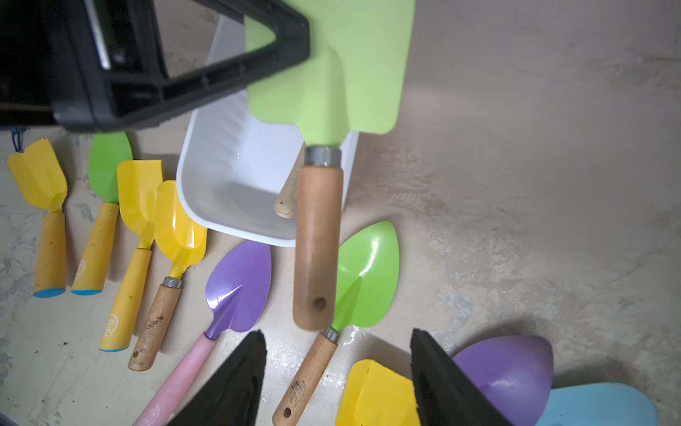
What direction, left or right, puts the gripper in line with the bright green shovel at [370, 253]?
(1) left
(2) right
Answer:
2
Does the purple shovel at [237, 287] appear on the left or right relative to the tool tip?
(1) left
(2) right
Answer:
1
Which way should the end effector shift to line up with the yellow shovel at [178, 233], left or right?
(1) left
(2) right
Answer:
1
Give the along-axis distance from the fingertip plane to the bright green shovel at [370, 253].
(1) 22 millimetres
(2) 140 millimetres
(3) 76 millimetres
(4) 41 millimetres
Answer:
2
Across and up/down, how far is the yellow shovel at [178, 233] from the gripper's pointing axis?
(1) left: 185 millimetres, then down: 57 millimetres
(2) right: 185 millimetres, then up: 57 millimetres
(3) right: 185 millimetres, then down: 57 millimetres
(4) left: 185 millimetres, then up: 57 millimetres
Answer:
1
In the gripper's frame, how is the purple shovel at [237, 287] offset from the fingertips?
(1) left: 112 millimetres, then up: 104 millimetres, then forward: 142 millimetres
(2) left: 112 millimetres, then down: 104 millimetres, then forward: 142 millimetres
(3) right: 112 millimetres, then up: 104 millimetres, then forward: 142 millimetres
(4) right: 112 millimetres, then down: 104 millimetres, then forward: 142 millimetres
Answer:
2
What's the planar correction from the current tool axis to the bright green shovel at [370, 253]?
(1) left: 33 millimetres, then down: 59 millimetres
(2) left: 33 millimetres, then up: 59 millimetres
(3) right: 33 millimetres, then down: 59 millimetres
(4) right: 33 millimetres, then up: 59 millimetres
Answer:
3
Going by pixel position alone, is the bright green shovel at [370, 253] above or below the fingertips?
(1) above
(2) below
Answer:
1
